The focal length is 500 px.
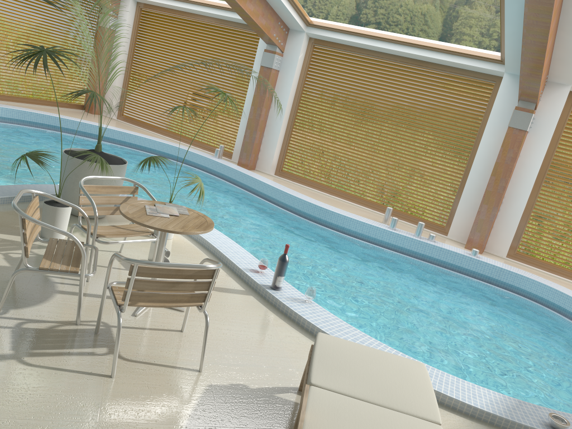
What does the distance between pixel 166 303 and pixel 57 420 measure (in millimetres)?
839

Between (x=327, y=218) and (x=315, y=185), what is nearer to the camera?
(x=327, y=218)

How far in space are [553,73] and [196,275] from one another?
7288mm

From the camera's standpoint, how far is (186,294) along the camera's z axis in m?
3.03

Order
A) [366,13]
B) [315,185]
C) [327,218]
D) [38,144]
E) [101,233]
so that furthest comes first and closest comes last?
[366,13] > [315,185] > [38,144] > [327,218] > [101,233]

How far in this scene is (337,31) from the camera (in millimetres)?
9771

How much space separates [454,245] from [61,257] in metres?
7.02

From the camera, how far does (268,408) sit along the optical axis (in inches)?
117

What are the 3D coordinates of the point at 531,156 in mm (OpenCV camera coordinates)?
(4157, -988, 8388)

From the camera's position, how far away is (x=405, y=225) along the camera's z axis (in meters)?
9.33

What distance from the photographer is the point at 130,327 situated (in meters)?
3.44

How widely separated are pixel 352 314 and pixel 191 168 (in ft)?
20.8

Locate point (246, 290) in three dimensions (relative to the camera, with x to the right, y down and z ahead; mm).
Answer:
(-366, 700, 4545)

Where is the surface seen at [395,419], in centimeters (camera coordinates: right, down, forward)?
(54, 100, 241)

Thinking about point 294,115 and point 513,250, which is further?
point 294,115

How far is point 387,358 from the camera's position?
9.88 ft

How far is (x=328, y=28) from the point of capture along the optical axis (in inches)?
387

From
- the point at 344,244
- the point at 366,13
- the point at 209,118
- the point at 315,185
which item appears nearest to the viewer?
the point at 344,244

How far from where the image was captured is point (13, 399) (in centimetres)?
250

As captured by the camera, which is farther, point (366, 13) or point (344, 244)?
point (366, 13)

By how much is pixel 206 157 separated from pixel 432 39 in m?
10.2

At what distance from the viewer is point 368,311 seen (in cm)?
549

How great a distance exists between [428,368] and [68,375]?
255 cm
